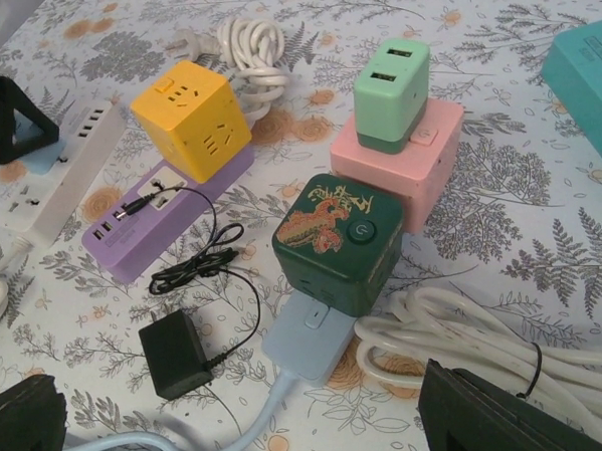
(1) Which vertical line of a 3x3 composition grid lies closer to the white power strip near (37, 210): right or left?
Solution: left
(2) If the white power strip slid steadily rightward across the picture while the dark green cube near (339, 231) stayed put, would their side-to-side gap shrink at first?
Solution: yes
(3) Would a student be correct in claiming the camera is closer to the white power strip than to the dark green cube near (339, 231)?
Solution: no
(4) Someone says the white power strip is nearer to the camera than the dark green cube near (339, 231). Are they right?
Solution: no
